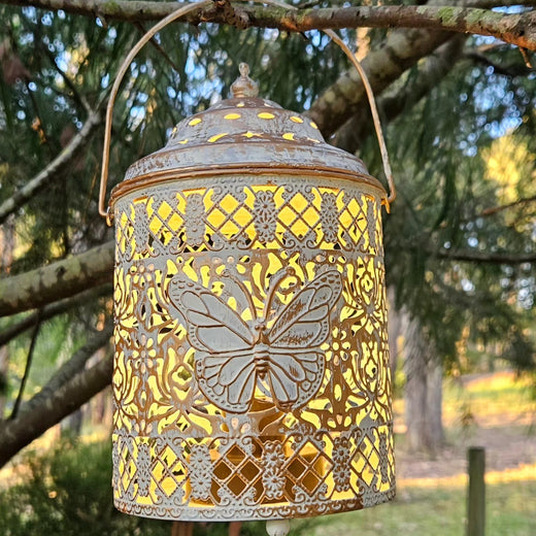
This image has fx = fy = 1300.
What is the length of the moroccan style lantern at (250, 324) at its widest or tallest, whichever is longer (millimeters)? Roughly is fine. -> I make the moroccan style lantern at (250, 324) about 205 mm.
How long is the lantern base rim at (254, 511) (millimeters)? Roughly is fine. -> Roughly 121 mm.
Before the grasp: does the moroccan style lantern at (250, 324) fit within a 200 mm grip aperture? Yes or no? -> Yes
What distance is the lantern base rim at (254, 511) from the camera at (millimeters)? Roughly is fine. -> Close to 561 mm.
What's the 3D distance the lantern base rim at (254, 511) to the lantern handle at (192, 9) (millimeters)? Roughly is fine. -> I'd say 261 mm.
